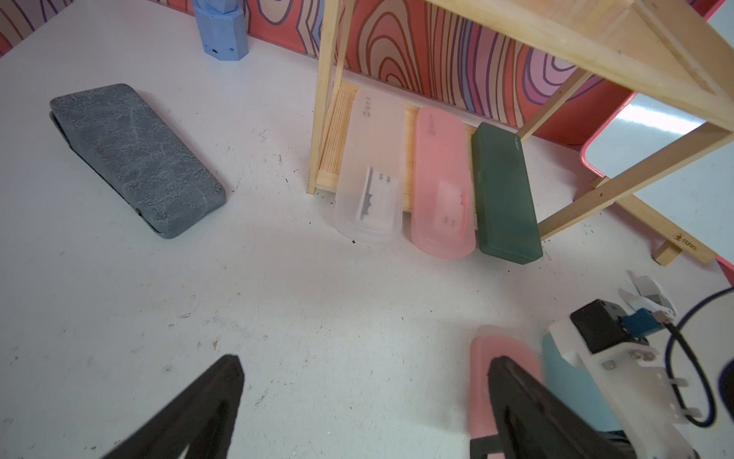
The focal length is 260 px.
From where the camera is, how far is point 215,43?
346mm

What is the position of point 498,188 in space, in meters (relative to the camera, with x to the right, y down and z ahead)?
(0.168, -0.045, 0.333)

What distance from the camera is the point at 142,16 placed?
361 millimetres

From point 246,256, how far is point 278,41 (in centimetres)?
37.1

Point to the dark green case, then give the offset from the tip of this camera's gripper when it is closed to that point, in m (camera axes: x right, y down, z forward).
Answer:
[503, 191], offset (0.175, -0.092, 0.238)

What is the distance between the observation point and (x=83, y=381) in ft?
0.616

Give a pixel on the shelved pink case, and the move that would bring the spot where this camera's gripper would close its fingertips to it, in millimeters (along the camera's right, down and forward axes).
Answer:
(440, 187), offset (89, -94, 221)

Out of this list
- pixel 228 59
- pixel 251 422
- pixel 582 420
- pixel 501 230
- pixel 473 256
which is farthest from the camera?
pixel 228 59

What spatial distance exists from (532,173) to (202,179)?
1.630 ft

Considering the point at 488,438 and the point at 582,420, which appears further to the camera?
the point at 488,438

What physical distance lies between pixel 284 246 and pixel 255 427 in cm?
14.7

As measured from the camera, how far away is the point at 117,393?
0.190m

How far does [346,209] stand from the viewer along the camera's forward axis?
27.2cm

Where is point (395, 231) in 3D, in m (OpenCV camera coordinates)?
(0.029, 0.006, 0.277)

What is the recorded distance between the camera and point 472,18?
0.148 meters

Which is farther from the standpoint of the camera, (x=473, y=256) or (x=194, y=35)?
(x=194, y=35)

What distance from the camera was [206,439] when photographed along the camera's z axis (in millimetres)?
79

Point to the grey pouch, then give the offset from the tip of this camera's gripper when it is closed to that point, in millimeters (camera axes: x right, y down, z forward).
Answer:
(132, 154), offset (-221, -113, 143)

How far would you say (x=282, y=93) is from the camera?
1.212ft

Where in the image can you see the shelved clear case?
(368, 171)

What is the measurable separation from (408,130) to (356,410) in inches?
12.60
